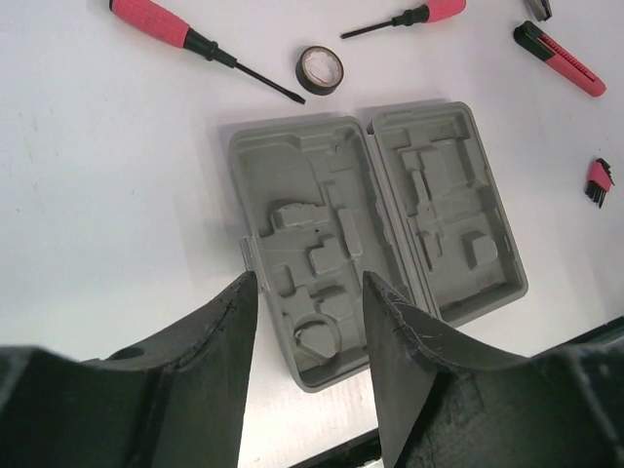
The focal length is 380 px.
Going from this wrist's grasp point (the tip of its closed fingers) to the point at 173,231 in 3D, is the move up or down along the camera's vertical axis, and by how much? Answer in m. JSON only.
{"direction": "up", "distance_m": 0.021}

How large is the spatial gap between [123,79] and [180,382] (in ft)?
0.946

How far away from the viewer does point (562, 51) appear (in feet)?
1.547

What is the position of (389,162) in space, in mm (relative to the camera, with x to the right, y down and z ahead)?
(69, -67, 350)

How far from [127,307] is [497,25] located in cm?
50.3

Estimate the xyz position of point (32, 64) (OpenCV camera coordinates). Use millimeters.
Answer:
(-197, -119, 262)

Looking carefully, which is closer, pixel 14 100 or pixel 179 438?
pixel 179 438

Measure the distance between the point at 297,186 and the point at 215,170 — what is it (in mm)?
67

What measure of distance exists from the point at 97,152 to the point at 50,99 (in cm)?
4.7

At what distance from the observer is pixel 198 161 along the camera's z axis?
294 mm

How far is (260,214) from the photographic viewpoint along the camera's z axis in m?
0.299

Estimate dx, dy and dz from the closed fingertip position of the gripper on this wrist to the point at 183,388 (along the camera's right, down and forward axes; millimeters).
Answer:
(-20, 8, -85)

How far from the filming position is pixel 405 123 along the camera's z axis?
35.9 cm

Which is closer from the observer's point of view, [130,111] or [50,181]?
[50,181]

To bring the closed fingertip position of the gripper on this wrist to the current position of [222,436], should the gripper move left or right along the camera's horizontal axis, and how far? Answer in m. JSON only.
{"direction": "left", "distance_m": 0.020}

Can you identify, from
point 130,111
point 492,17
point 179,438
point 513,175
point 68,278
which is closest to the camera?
point 179,438

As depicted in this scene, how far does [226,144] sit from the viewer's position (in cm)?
30.5

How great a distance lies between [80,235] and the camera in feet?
0.839

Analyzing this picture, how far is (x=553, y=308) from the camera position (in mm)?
411

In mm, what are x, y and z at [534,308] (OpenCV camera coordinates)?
(234, 79, 401)

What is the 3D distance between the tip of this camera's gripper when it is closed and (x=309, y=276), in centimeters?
15.2

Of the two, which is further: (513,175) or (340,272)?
(513,175)

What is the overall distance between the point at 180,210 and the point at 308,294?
4.59 inches

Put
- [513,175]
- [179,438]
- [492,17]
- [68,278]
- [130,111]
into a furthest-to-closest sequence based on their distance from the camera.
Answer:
1. [492,17]
2. [513,175]
3. [130,111]
4. [68,278]
5. [179,438]

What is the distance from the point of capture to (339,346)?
0.303 metres

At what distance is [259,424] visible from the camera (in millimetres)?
279

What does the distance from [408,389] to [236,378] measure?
1.98 inches
